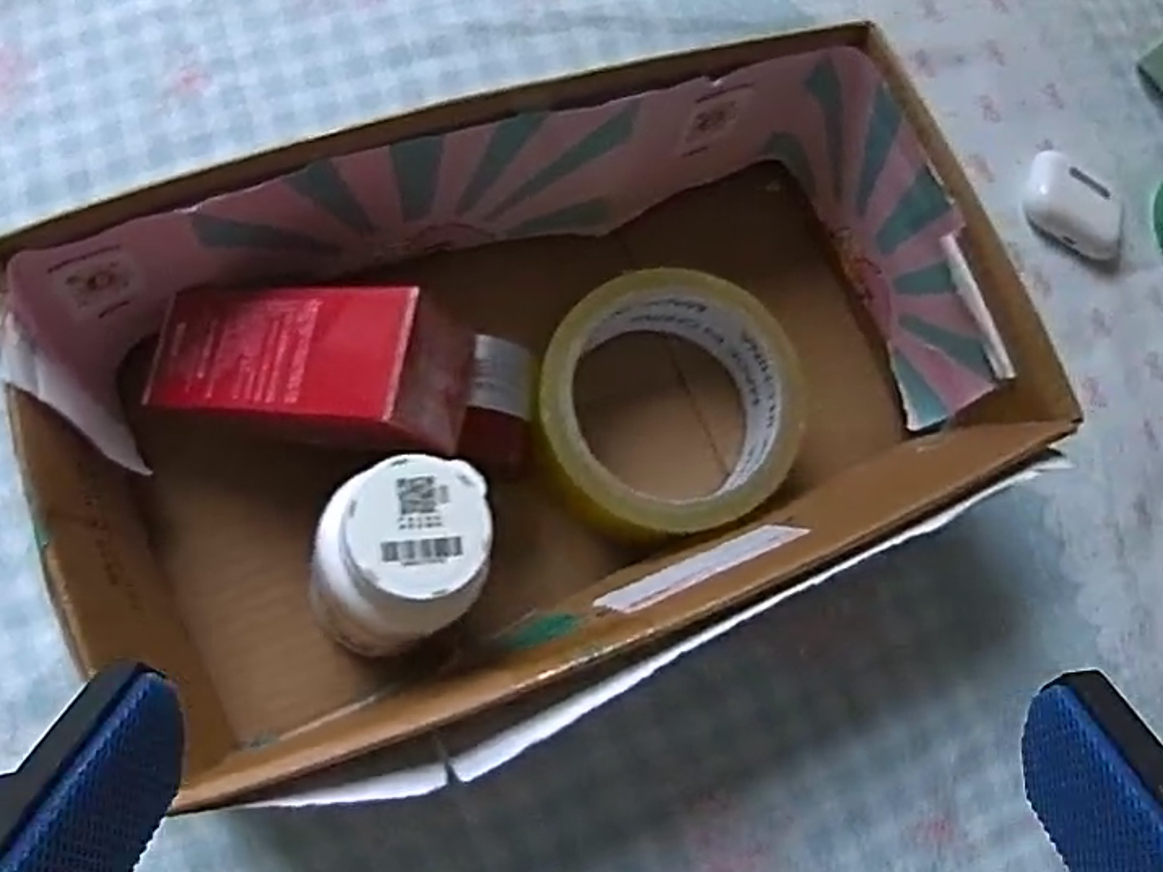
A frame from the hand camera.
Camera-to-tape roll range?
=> From the lens, the tape roll is about 369 millimeters away.
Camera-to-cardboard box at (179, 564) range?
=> From the lens, the cardboard box at (179, 564) is about 326 millimeters away.
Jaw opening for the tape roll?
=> The real-world width of the tape roll is close to 96 millimeters.
